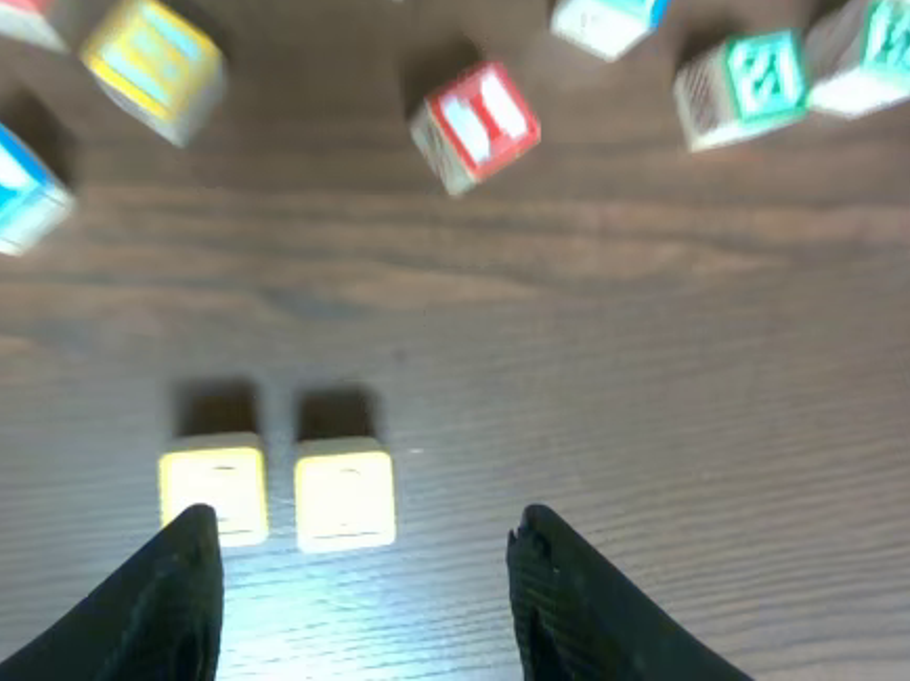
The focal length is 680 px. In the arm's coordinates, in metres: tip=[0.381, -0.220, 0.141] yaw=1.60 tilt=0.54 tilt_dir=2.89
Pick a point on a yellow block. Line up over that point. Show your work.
Yellow block: pixel (214, 468)
Spot straight below the gripper: (290, 422)
Gap right in the picture ≈ -0.024 m
Gap up in the picture ≈ -0.011 m
Picture right, in the arm's axes = (cos(yaw), sin(yaw)) = (cos(1.60), sin(1.60)) = (-0.029, 1.000)
Picture up, in the arm's axes = (-sin(yaw), cos(yaw)) = (-1.000, -0.029)
Move = gap right × picture right + gap up × picture up = -0.024 × (-0.029, 1.000) + (-0.011) × (-1.000, -0.029) = (0.012, -0.024) m
Target = tip + move = (0.381, -0.220) + (0.012, -0.024) = (0.393, -0.244) m
Length of the move = √(0.012² + (-0.024)²) = 0.027 m
Lined up to begin with (within 0.02 m)? 0.027 ≥ 0.02, so no
